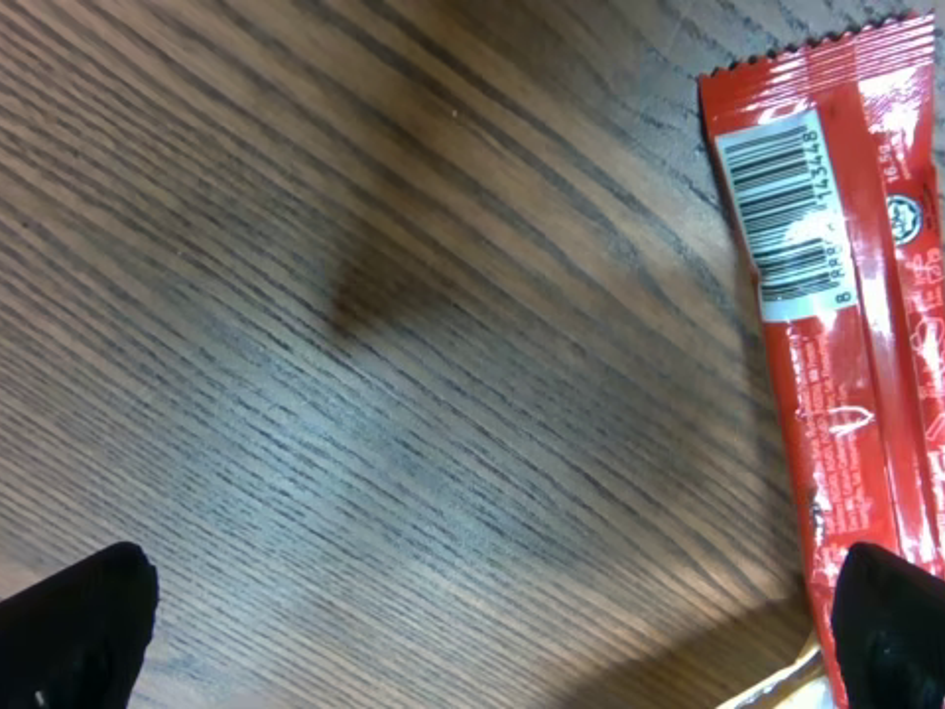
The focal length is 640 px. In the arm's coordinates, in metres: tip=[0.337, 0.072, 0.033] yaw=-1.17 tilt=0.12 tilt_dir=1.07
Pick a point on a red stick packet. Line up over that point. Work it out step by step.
Red stick packet: pixel (818, 111)
Going straight down, the gripper lands at: (495, 449)
Error right in the picture ≈ 0.051 m
Error up in the picture ≈ 0.066 m
Picture right, in the arm's axes = (cos(yaw), sin(yaw)) = (cos(-1.17), sin(-1.17)) = (0.390, -0.921)
Picture up, in the arm's axes = (-sin(yaw), cos(yaw)) = (0.921, 0.390)
Move = error right * picture right + error up * picture up = 0.051 * (0.390, -0.921) + 0.066 * (0.921, 0.390) = (0.081, -0.021) m
Target = tip + move = (0.337, 0.072) + (0.081, -0.021) = (0.418, 0.051) m
Distance to move = sqrt(0.081^2 + (-0.021)^2) = 0.084 m
Lined up to begin with (within 0.02 m)? 0.084 >= 0.02, so no
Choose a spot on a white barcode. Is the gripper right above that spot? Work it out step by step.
White barcode: pixel (772, 156)
Going straight down, the gripper lands at: (495, 449)
Error right in the picture ≈ 0.045 m
Error up in the picture ≈ 0.059 m
Picture right, in the arm's axes = (cos(yaw), sin(yaw)) = (cos(-1.17), sin(-1.17)) = (0.390, -0.921)
Picture up, in the arm's axes = (-sin(yaw), cos(yaw)) = (0.921, 0.390)
Move = error right * picture right + error up * picture up = 0.045 * (0.390, -0.921) + 0.059 * (0.921, 0.390) = (0.072, -0.018) m
Target = tip + move = (0.337, 0.072) + (0.072, -0.018) = (0.409, 0.054) m
Distance to move = sqrt(0.072^2 + (-0.018)^2) = 0.074 m
Lined up (within 0.02 m)? 0.074 >= 0.02, so no
